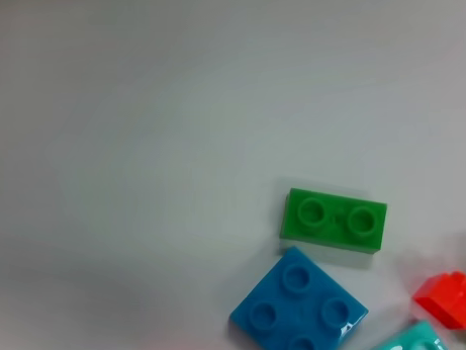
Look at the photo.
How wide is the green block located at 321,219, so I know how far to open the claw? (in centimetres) 1.6 centimetres.
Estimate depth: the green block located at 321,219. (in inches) 7.7 inches.
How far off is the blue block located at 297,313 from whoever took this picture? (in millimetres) 193 millimetres.
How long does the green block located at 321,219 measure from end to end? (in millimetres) 30 millimetres.
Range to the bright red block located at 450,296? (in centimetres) 18.7 centimetres.
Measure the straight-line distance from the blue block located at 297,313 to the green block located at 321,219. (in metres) 0.031 metres.
